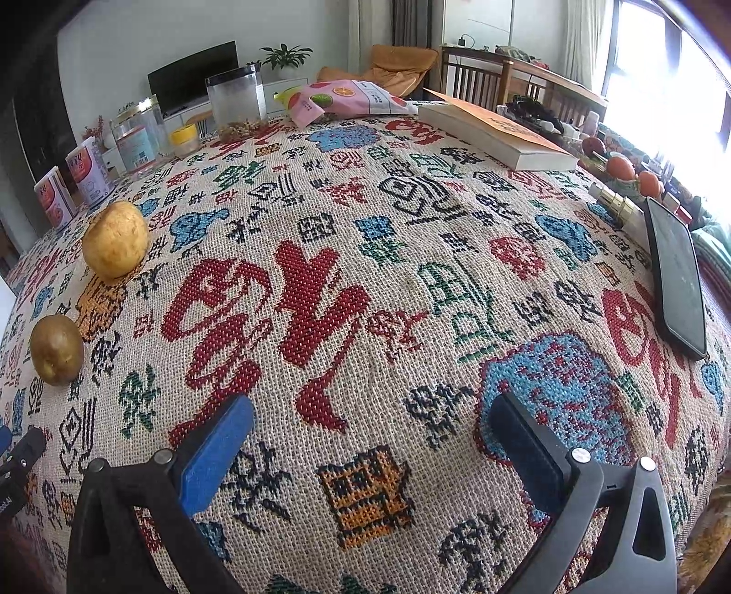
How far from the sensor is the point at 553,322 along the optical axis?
13.4cm

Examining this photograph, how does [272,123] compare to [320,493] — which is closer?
[320,493]

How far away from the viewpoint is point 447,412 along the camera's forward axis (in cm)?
10.9

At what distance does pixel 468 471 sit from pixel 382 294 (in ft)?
0.32

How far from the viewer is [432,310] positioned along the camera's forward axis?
0.456 feet

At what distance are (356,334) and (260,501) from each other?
87 mm

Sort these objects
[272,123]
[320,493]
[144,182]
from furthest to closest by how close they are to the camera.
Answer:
[272,123]
[144,182]
[320,493]

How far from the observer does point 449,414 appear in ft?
0.36

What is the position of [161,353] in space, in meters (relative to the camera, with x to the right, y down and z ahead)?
(-0.116, 0.022, 0.125)

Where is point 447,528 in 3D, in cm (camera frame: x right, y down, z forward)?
(2.9, 8.1, 8.0)

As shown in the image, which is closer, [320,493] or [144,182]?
[320,493]

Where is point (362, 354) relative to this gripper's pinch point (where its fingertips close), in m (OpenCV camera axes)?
(-0.004, -0.018, -0.003)

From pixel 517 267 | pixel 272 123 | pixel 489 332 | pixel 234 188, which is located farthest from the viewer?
pixel 272 123

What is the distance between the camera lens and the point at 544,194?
0.22 metres

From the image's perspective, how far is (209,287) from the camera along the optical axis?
0.504 feet

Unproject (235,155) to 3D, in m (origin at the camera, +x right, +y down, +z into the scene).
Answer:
(-0.172, -0.204, 0.289)

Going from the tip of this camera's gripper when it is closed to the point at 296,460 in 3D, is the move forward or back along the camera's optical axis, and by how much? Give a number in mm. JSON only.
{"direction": "back", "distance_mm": 31}

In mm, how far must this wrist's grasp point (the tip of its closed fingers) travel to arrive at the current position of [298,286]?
69

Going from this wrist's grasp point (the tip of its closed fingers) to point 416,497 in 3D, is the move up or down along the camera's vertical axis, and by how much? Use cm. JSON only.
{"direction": "down", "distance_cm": 3.3}

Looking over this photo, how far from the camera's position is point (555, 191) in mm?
230

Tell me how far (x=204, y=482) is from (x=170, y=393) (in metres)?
0.07

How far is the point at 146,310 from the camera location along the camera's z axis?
143 millimetres

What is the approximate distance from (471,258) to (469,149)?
20.5 centimetres

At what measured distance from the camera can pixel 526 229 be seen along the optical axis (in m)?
0.18

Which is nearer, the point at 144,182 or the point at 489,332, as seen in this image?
the point at 489,332

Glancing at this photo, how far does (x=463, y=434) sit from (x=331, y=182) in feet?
0.70

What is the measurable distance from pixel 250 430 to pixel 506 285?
0.15 metres
